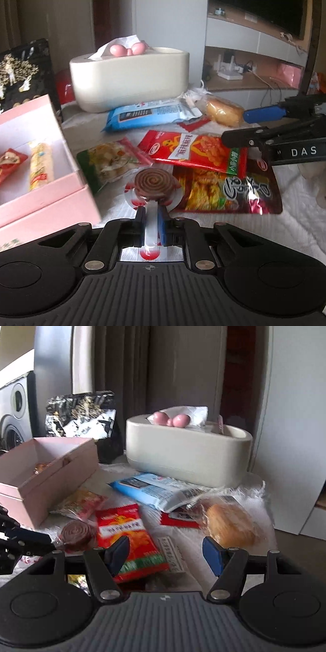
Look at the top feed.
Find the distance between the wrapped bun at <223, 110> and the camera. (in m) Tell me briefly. Along the camera's viewing axis, the wrapped bun at <223, 110> is 0.285 meters out.
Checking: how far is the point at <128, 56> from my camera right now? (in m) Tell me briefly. Looking through the camera, the point at <128, 56> is about 0.276 meters away.
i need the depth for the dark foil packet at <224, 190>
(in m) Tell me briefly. The dark foil packet at <224, 190> has a depth from the camera of 0.183 meters.
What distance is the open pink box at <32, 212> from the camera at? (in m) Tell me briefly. The distance from the camera to the open pink box at <32, 212> is 0.109 meters.
